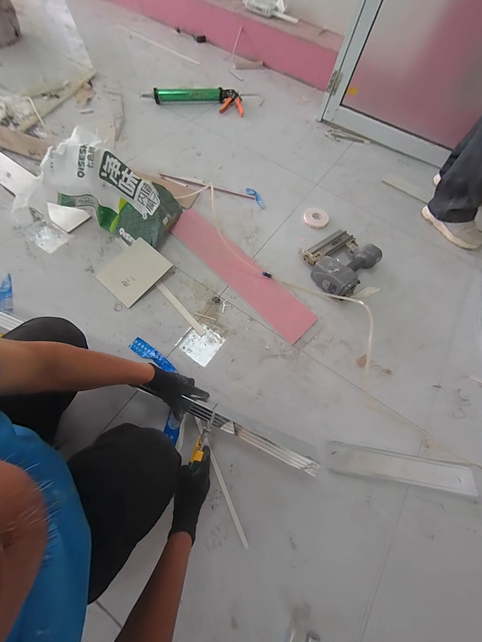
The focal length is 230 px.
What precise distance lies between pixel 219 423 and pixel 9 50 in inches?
80.81

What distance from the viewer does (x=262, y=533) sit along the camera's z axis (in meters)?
0.568

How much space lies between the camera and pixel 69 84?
1169 mm

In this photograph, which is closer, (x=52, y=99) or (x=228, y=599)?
(x=228, y=599)

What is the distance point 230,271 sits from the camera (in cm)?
87.1

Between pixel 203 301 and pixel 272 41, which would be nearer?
pixel 203 301

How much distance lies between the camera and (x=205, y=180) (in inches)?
41.79

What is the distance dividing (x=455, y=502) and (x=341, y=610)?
0.404 meters

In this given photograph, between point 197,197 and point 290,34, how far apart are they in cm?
112.6

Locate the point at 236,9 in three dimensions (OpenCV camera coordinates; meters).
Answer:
(-0.024, -1.736, 1.273)

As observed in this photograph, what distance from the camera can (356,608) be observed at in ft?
1.719

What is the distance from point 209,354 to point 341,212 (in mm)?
854

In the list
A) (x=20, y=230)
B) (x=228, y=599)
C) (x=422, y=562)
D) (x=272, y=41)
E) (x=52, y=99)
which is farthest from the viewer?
(x=272, y=41)

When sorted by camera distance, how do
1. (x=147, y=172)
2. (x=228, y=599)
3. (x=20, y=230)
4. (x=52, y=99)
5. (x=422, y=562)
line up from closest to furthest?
(x=228, y=599), (x=422, y=562), (x=20, y=230), (x=147, y=172), (x=52, y=99)

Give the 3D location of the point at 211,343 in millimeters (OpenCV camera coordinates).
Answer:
(-97, 74, 766)

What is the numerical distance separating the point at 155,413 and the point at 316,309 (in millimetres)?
644

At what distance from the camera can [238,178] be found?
108.2cm

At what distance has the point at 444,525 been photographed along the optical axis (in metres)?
0.598

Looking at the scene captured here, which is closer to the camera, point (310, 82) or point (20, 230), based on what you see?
point (20, 230)

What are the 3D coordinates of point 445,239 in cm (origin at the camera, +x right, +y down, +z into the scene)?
(86.6, -34.6, 96.6)

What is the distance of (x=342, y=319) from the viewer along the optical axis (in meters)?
0.843

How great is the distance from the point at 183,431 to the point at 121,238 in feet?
2.425

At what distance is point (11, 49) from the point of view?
45.51 inches
